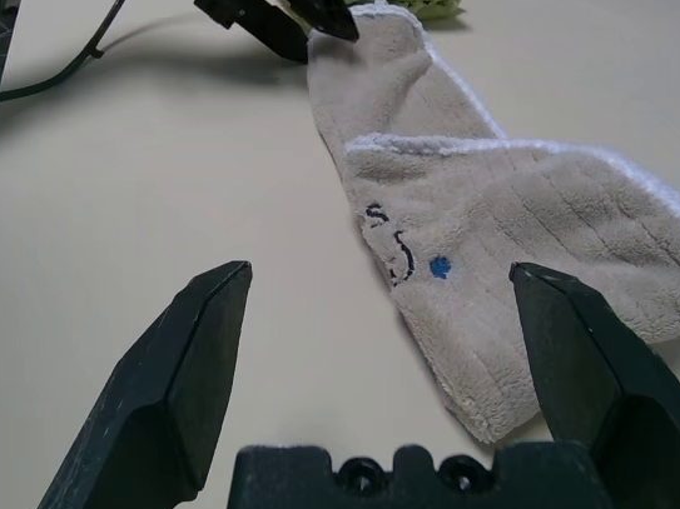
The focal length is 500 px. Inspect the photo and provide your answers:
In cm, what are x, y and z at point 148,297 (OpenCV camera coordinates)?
(-8.5, 1.9, 22.0)

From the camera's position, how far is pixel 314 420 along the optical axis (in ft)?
0.62

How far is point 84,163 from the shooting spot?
11.07 inches

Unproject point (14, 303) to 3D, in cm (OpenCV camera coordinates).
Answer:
(-14.1, 2.1, 21.1)

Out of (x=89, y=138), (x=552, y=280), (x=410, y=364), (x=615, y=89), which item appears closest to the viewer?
(x=552, y=280)

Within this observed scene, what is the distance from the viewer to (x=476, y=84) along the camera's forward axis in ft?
1.29

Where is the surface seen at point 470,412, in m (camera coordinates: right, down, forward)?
(0.048, 0.058, 0.185)

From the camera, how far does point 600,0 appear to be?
58.2 centimetres

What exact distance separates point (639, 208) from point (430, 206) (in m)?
0.09

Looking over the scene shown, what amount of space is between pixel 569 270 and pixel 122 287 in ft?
0.64

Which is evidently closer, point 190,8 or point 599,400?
point 599,400

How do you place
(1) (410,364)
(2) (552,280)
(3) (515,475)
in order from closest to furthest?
(3) (515,475)
(2) (552,280)
(1) (410,364)

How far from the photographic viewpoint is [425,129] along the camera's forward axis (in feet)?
1.06

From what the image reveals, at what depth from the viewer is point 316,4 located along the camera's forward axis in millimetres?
316

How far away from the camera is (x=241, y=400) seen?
19.1cm

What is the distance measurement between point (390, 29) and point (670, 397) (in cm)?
33.9

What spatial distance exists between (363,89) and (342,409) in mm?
229

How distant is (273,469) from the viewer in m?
0.06

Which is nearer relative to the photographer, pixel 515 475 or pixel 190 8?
pixel 515 475

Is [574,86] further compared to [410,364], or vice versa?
[574,86]

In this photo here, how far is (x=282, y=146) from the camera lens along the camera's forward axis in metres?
0.31

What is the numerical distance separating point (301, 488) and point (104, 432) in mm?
31

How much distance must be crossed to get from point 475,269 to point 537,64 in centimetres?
30.5
